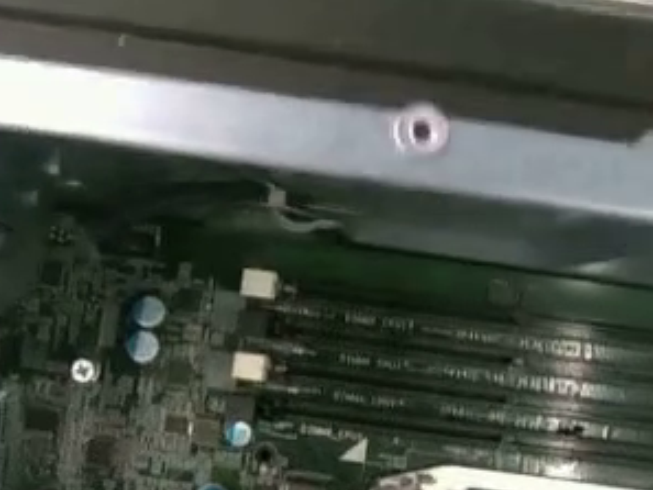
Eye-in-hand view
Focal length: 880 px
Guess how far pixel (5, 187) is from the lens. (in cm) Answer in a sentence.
The distance between the camera and pixel (5, 187) comes out to 13.9 cm.
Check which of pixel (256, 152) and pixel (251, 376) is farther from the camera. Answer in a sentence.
Checking pixel (256, 152) against pixel (251, 376), the farther from the camera turns out to be pixel (251, 376).
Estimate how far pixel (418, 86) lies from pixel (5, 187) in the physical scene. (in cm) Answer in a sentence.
Measured point to point, pixel (5, 187) and pixel (418, 86) are 8.3 cm apart.
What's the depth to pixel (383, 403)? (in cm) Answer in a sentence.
The distance between the lens and pixel (383, 403) is 22.8 cm.
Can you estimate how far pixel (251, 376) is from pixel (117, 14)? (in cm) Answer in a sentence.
The straight-line distance between pixel (117, 14) and pixel (251, 376) is 13.8 cm.
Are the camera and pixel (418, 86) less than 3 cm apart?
No
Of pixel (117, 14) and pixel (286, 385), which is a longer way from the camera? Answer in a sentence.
Comparing pixel (286, 385) and pixel (117, 14), the more distant object is pixel (286, 385).
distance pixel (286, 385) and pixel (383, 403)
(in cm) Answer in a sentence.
From pixel (286, 385) to pixel (383, 403) it is 2.6 cm.
